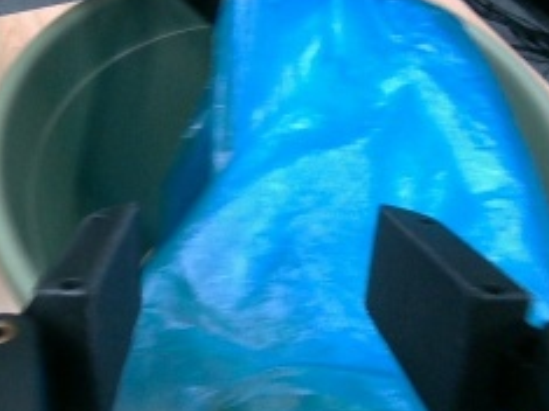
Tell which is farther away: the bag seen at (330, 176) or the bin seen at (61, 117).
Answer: bin
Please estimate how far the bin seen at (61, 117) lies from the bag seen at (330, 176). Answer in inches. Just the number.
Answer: 5.0
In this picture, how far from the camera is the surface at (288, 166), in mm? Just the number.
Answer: 159
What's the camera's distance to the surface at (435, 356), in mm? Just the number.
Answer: 82
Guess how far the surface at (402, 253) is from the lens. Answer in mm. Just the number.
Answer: 92
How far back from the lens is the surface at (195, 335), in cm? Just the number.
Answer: 12.1
